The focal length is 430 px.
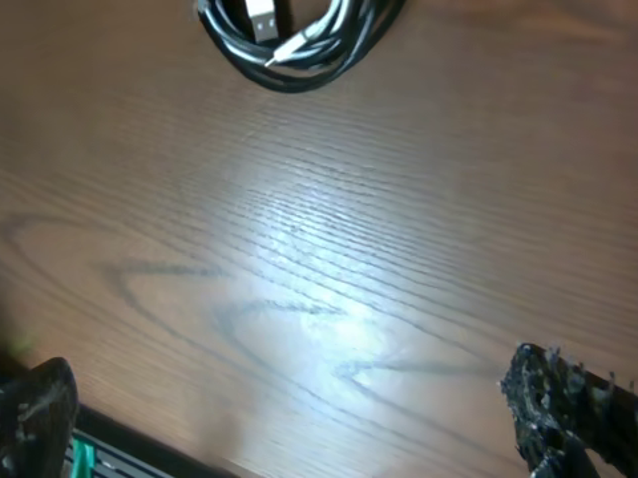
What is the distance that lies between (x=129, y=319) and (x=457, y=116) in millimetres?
283

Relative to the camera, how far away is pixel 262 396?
0.331m

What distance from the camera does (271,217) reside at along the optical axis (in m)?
0.273

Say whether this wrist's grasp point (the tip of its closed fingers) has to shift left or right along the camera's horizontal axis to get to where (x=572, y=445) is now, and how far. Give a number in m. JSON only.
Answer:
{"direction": "right", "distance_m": 0.056}

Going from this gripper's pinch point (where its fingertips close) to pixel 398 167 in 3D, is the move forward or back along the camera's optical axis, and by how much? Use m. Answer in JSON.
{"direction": "forward", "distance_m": 0.148}

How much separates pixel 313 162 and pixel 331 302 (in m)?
0.092

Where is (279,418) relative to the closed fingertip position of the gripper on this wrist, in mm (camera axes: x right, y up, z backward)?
(-22, -106, -240)

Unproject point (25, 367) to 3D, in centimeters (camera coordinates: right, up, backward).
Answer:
(-29.2, -12.8, -40.3)

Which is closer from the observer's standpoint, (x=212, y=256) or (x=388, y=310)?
(x=388, y=310)

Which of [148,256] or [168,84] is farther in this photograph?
[148,256]

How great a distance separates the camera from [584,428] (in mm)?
77

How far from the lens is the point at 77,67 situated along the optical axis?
27.0 cm

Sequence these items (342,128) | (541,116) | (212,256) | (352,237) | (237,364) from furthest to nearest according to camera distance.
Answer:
(237,364) > (212,256) > (352,237) > (342,128) > (541,116)

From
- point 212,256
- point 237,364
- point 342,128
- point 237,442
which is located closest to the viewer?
point 342,128

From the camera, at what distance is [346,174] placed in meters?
0.251

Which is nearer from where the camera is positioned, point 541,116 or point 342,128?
point 541,116

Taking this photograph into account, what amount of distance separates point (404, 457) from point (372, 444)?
0.024 m

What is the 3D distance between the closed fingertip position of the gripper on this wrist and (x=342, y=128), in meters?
0.178

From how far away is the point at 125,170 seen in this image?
0.289m

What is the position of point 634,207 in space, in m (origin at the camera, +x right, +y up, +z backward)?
(0.152, 0.015, -0.222)

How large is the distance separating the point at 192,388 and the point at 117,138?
0.677 feet

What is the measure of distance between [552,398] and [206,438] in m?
0.347

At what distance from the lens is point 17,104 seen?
292 millimetres

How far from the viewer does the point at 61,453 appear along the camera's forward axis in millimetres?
84

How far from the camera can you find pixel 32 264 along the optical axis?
1.141ft

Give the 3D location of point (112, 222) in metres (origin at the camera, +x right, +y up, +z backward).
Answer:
(-0.154, 0.012, -0.308)

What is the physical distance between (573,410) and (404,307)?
0.637ft
